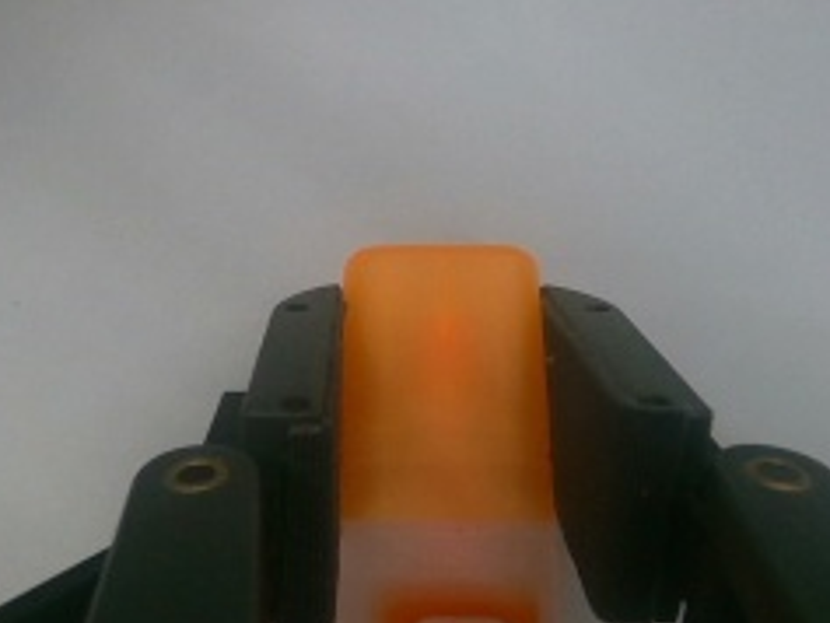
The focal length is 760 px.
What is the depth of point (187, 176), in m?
0.127
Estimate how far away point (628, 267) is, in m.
0.122
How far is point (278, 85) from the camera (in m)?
0.134
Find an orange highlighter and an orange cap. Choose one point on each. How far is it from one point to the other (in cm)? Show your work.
Orange highlighter: at (446, 621), depth ≈ 7.4 cm
Orange cap: at (443, 330), depth ≈ 8.3 cm
Difference across the image ≈ 2.8 cm
Depth difference = 8.3 − 7.4 = 0.9 cm
Distance = √(difference across the image² + depth difference²) = √(2.8² + 0.9²) = 2.9 cm
